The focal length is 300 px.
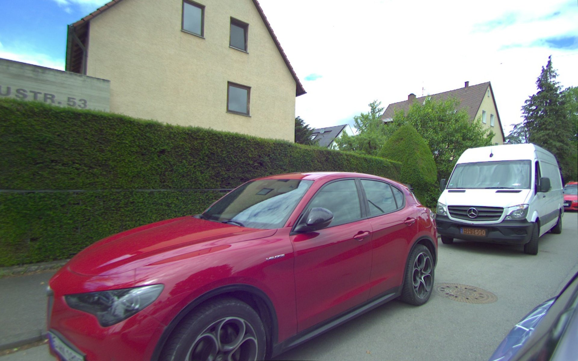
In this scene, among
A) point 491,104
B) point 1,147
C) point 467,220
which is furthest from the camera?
point 491,104

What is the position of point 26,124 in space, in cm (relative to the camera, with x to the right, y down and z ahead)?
(-365, -71, 422)

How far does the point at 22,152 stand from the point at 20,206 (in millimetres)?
736

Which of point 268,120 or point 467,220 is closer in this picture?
point 467,220

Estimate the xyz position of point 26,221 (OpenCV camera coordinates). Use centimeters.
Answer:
(-373, 62, 432)

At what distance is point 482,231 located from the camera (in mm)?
6489

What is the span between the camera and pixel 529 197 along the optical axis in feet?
20.7

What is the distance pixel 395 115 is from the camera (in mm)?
16508

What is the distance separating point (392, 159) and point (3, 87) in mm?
13340

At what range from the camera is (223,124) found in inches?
515

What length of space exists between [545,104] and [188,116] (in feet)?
115

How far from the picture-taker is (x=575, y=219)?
42.0 ft

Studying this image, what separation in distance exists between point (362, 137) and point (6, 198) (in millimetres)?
18460

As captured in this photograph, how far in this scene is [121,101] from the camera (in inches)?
422

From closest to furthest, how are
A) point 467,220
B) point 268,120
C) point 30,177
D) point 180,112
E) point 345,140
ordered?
1. point 30,177
2. point 467,220
3. point 180,112
4. point 268,120
5. point 345,140

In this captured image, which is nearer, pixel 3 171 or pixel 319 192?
pixel 319 192

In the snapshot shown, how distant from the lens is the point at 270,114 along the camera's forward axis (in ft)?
48.0

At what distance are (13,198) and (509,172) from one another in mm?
10663

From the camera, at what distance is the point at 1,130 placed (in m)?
4.06

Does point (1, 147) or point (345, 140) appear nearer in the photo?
point (1, 147)

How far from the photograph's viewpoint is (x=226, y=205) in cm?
366

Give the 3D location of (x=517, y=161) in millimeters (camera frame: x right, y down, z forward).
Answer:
(6173, -392, 7929)

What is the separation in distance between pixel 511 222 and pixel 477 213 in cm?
62
